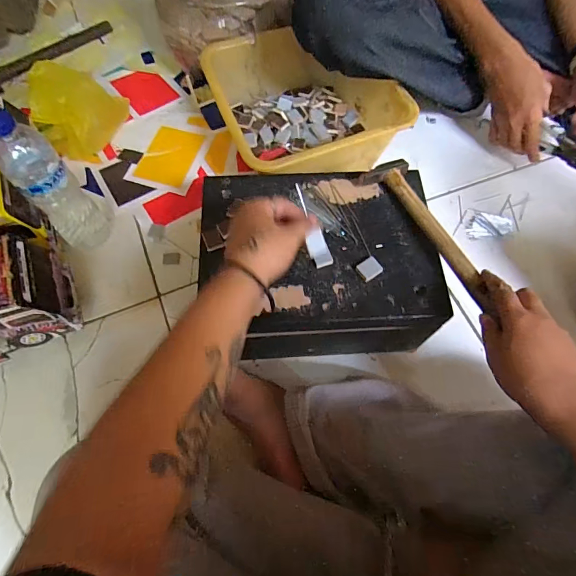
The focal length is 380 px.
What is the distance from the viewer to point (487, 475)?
371mm

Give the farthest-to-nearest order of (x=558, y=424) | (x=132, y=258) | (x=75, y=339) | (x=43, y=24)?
1. (x=43, y=24)
2. (x=132, y=258)
3. (x=75, y=339)
4. (x=558, y=424)

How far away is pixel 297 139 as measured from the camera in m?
0.626

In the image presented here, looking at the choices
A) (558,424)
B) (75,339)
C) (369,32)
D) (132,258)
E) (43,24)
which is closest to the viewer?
(558,424)

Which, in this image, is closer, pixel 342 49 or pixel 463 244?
pixel 342 49

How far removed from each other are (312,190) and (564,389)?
32.8cm

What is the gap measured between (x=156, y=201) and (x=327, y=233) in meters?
0.334

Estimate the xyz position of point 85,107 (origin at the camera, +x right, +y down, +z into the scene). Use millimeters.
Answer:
(-331, -295, 626)

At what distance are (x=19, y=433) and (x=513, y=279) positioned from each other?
720 mm

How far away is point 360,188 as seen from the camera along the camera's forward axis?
48.2 centimetres

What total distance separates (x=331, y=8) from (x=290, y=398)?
46.6cm

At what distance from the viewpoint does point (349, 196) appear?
0.477 meters

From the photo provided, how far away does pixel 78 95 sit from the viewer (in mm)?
612

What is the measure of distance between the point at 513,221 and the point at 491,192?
62 mm

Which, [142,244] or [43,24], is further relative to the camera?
[43,24]

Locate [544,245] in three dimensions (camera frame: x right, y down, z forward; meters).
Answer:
(0.408, -0.068, 0.609)

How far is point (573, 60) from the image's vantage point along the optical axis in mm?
635

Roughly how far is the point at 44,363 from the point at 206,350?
38.0 centimetres

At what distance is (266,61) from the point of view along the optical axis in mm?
655

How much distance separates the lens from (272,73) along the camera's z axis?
0.672 meters

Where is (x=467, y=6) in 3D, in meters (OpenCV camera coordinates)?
(0.271, -0.426, 0.579)

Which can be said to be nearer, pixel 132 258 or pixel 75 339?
pixel 75 339

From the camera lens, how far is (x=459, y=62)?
0.630 metres
